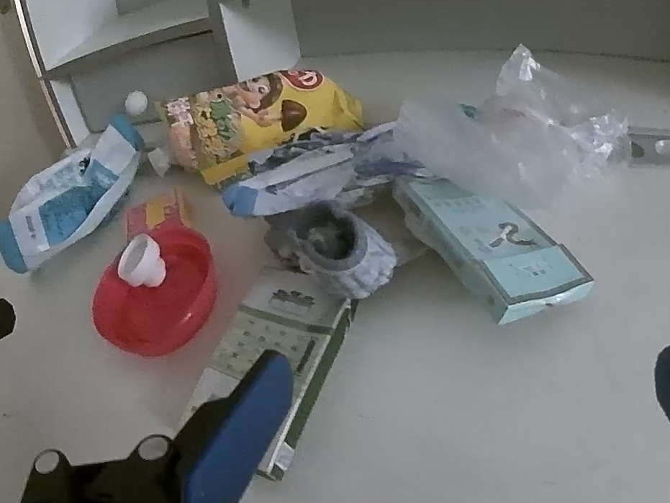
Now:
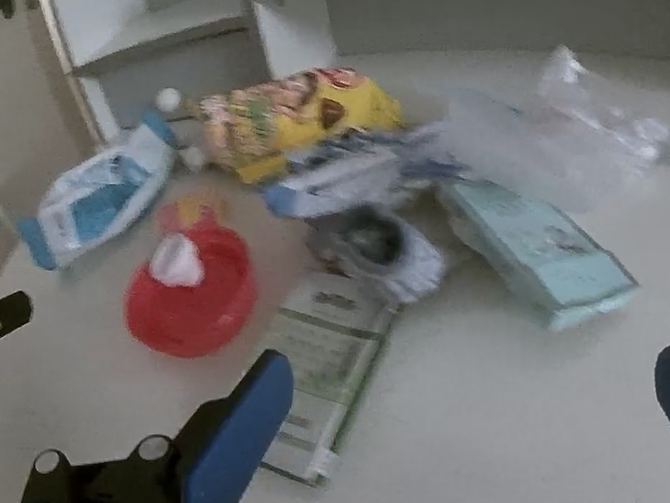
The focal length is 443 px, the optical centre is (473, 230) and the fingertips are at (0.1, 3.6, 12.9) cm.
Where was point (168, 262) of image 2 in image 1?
[135, 263]
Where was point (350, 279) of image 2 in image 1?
[306, 275]
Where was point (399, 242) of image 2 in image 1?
[354, 239]
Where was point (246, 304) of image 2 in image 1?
[208, 302]
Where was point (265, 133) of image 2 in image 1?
[228, 135]
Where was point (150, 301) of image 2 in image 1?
[117, 301]
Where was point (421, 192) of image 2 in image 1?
[377, 190]
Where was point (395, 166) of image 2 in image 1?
[351, 164]
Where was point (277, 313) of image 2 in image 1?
[237, 310]
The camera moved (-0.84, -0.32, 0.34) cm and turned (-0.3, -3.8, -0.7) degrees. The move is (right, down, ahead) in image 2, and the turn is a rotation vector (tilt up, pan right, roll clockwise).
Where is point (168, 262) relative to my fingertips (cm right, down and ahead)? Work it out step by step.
In image 1: (135, 263)
Lens distortion: too large to triangulate
Depth ~ 22.1 cm
Right of the camera ~ -18.4 cm
Down from the camera ~ 1.9 cm
From the fingertips = (right, down, depth) - fingertips = (-18.4, 1.9, 22.1) - (0.1, 3.6, 12.9) = (-18.5, -1.7, 9.2) cm
If I closed now, would that point be between the fingertips? no
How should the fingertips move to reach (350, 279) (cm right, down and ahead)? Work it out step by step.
In image 1: (306, 275)
Lens distortion: too large to triangulate
Depth ~ 22.2 cm
Right of the camera ~ -6.4 cm
Down from the camera ~ 2.5 cm
From the fingertips = (right, down, depth) - fingertips = (-6.4, 2.5, 22.2) - (0.1, 3.6, 12.9) = (-6.5, -1.1, 9.3) cm
If I closed now, would that point be between the fingertips? no
